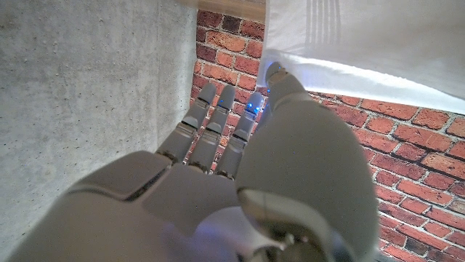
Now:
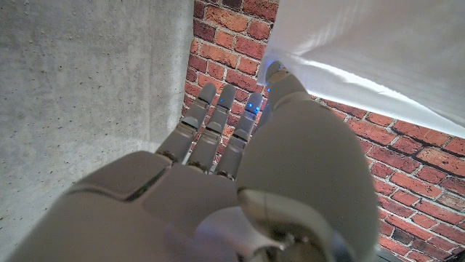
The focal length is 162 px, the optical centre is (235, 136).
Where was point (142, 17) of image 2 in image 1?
[150, 45]
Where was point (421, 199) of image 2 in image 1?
[432, 206]
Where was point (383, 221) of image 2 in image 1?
[395, 231]
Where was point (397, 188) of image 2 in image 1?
[404, 196]
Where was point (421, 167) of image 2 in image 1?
[427, 173]
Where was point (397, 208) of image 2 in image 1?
[407, 216]
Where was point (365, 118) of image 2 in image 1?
[365, 127]
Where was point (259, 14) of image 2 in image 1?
[256, 36]
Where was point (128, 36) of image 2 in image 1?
[138, 63]
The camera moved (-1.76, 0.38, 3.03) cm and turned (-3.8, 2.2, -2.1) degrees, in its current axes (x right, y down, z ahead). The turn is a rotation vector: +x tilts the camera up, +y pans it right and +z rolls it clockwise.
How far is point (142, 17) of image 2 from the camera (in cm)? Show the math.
In image 1: (150, 45)
Lens distortion: small, but non-square pixels can throw off triangulation
Depth by eye ~ 60.6 cm
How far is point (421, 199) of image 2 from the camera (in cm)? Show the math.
In image 1: (432, 206)
Lens distortion: small, but non-square pixels can throw off triangulation
Depth by eye ~ 72.4 cm
